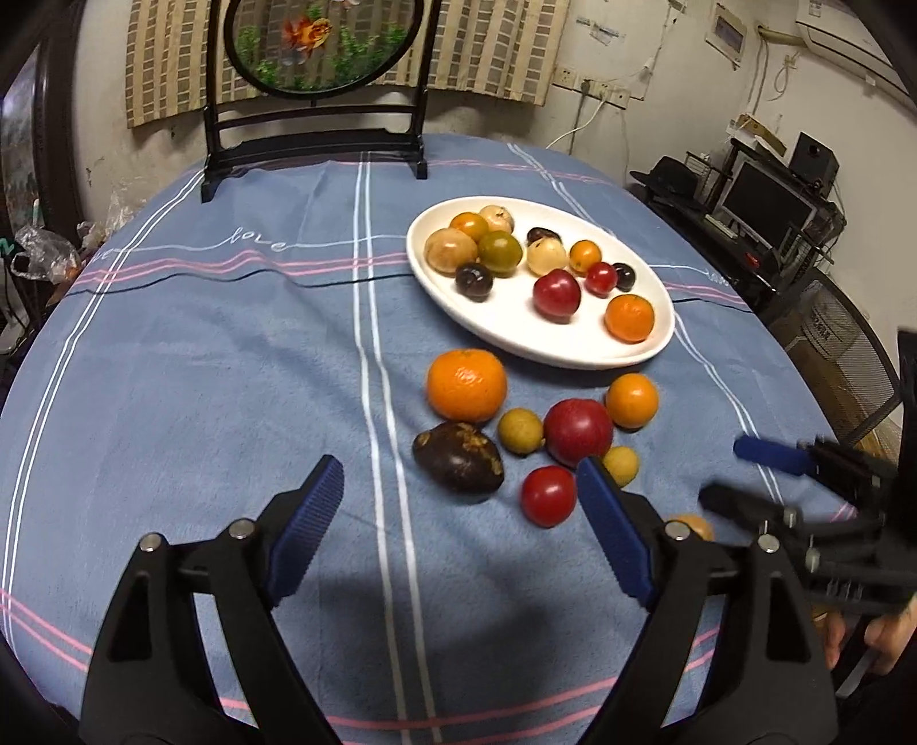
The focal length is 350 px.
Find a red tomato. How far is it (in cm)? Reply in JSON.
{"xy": [549, 490], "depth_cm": 16.3}
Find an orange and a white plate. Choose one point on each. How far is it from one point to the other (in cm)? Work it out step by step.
Orange: pixel (466, 381), depth ≈ 18.8 cm
White plate: pixel (508, 319), depth ≈ 27.4 cm
Gap in the image plane ≈ 5.6 cm
Depth gap = 27.4 − 18.8 = 8.6 cm
Distance = √(gap in the image plane² + depth gap²) = √(5.6² + 8.6²) = 10.3 cm
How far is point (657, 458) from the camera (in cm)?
21.1
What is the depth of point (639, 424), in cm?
21.3
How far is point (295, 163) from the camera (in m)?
0.472
